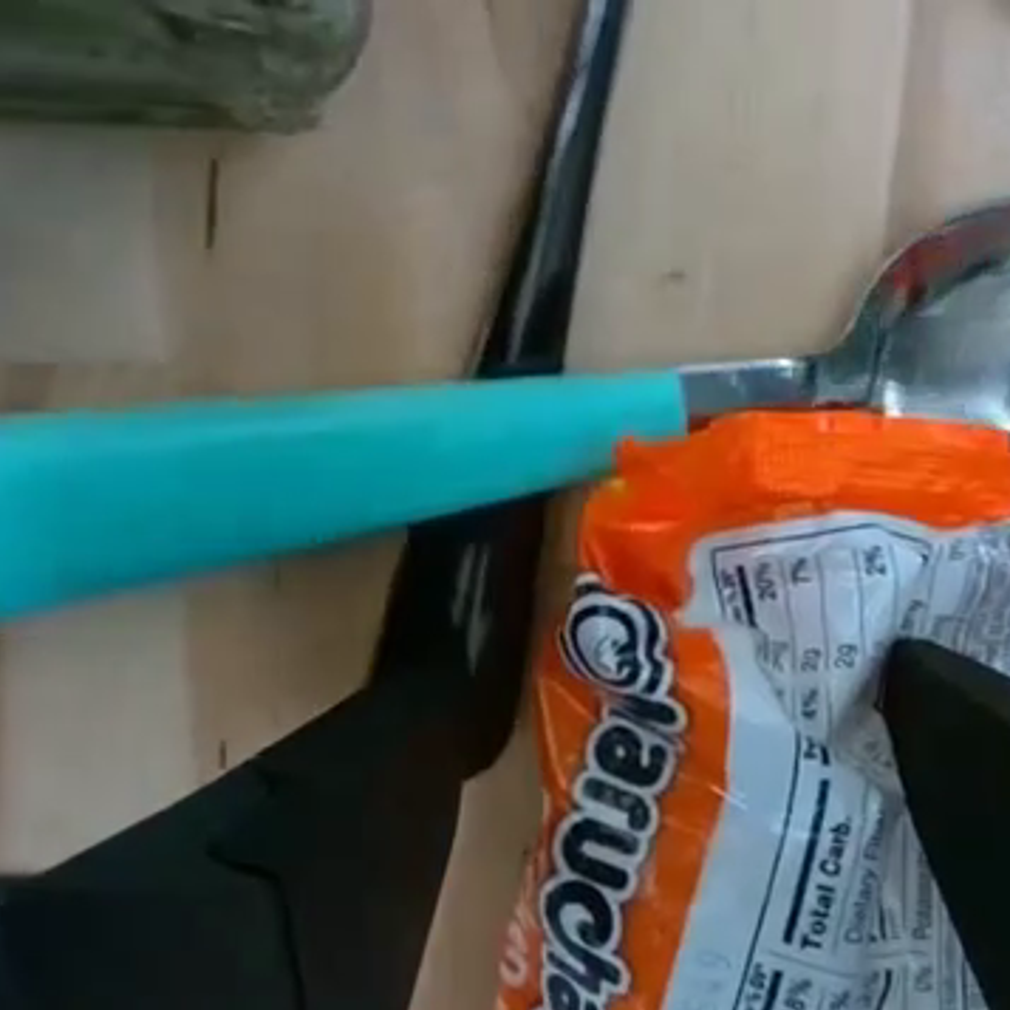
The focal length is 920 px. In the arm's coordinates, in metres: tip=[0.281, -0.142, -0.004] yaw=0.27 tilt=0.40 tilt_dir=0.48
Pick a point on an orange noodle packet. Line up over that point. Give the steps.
Orange noodle packet: pixel (816, 779)
Going straight down, the gripper lands at: (681, 676)
Gap right in the image: about 0.007 m
Gap up in the image: about -0.005 m
Image right, in the arm's axes = (cos(yaw), sin(yaw)) = (cos(0.27), sin(0.27)) = (0.964, 0.267)
Image up, in the arm's axes = (-sin(yaw), cos(yaw)) = (-0.267, 0.964)
Move = gap right * image right + gap up * image up = 0.007 * (0.964, 0.267) + (-0.005) * (-0.267, 0.964) = (0.008, -0.003) m
Target = tip + move = (0.281, -0.142) + (0.008, -0.003) = (0.289, -0.145) m
Distance to move = sqrt(0.008^2 + (-0.003)^2) = 0.009 m
Lined up to begin with (within 0.02 m)? 0.009 < 0.02, so yes
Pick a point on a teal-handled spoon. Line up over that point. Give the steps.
Teal-handled spoon: pixel (193, 496)
Going straight down, the gripper lands at: (681, 676)
Gap right in the image: about -0.051 m
Gap up in the image: about 0.027 m
Image right, in the arm's axes = (cos(yaw), sin(yaw)) = (cos(0.27), sin(0.27)) = (0.964, 0.267)
Image up, in the arm's axes = (-sin(yaw), cos(yaw)) = (-0.267, 0.964)
Move = gap right * image right + gap up * image up = -0.051 * (0.964, 0.267) + 0.027 * (-0.267, 0.964) = (-0.056, 0.012) m
Target = tip + move = (0.281, -0.142) + (-0.056, 0.012) = (0.225, -0.130) m
Distance to move = sqrt((-0.056)^2 + 0.012^2) = 0.057 m
Lined up to begin with (within 0.02 m)? 0.057 >= 0.02, so no
